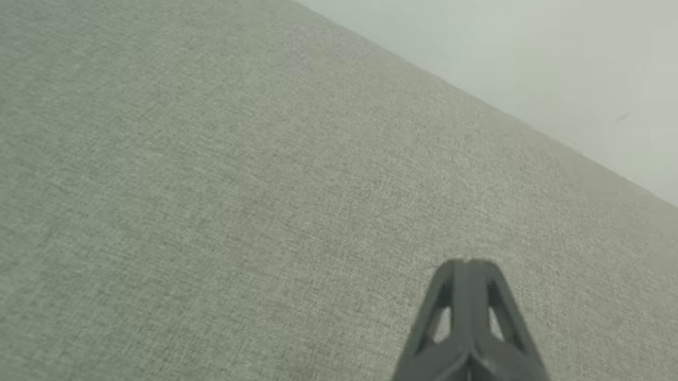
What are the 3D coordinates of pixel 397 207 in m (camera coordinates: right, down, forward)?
(0.029, 0.008, 0.251)

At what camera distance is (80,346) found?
0.536 ft

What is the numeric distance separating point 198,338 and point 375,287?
0.07m

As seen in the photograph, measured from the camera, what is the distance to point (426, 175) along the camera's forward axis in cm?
28.2

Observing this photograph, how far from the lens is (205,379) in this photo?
0.542ft

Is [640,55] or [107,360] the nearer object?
[107,360]

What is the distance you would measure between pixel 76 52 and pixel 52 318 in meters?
0.15

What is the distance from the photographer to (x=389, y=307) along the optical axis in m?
0.20

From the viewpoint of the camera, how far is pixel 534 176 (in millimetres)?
335

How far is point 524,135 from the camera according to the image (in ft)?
1.30

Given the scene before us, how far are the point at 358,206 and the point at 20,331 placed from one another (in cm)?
13.4

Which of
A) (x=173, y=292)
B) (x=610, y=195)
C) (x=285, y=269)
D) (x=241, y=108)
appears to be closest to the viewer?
(x=173, y=292)

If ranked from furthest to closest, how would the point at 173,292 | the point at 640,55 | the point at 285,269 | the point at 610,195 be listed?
the point at 640,55 → the point at 610,195 → the point at 285,269 → the point at 173,292

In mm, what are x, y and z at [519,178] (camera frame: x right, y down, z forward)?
(117, -9, 322)

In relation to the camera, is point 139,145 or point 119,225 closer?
point 119,225

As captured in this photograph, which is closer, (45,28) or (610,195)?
(45,28)

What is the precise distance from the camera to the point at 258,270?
7.90 inches

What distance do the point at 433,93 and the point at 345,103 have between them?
94 millimetres

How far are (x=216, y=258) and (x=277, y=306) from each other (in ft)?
0.10

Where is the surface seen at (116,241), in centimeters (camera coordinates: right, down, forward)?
(-7.5, 1.8, 19.4)

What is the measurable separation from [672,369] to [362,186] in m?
0.19

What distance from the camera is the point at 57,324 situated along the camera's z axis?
0.17 metres

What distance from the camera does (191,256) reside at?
0.20 m
